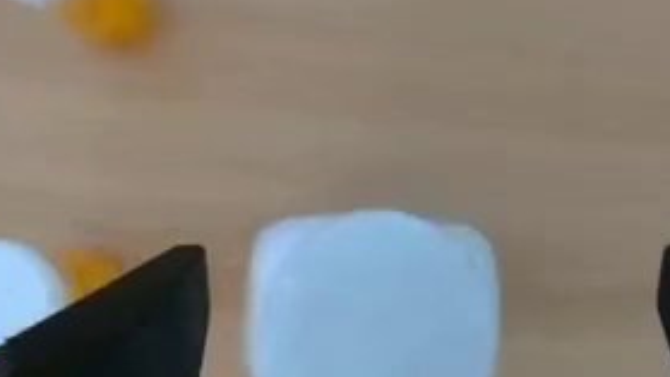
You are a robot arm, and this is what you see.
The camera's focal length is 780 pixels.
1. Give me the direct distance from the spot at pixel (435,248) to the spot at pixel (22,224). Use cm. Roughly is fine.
Around 13 centimetres, point to point.
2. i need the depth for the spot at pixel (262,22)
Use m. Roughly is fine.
The spot at pixel (262,22) sits about 0.21 metres away.
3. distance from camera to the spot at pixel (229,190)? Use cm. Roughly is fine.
Its depth is about 21 centimetres.
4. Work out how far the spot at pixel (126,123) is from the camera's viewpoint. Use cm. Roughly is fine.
Roughly 21 centimetres.
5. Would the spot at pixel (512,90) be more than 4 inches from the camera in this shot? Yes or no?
yes
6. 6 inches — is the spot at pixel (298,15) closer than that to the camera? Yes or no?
no
